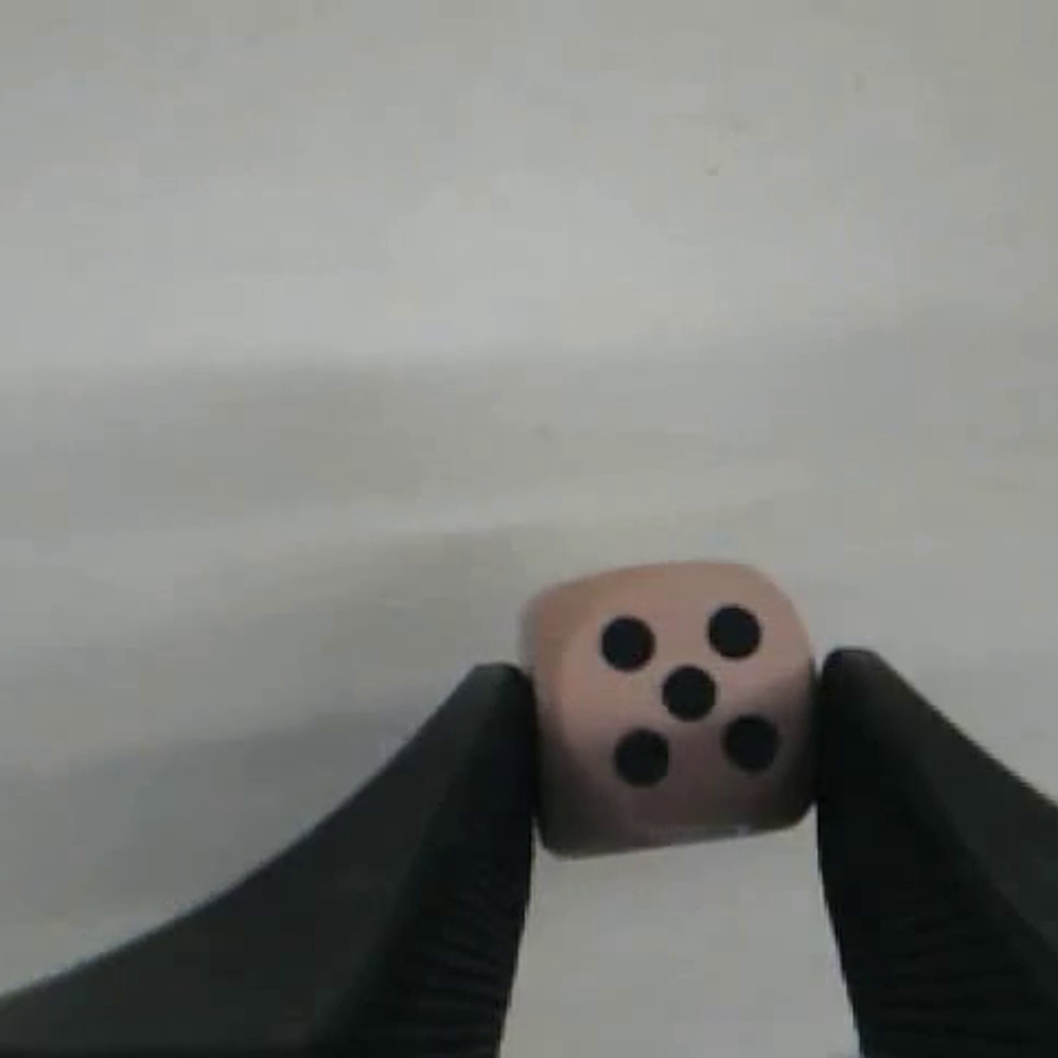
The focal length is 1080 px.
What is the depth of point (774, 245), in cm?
20.8
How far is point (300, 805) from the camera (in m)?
0.193
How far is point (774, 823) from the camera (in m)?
0.115
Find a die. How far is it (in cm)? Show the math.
Position in the image: (673, 666)
Endpoints: (660, 566), (686, 842)
Apparent size = √((686 − 660)² + (842 − 566)²) = 277 px
Physical size ≈ 2.9 cm
Depth = focal length × physical size ÷ apparent size = 1080 × 2.9 ÷ 277 = 11.3 cm
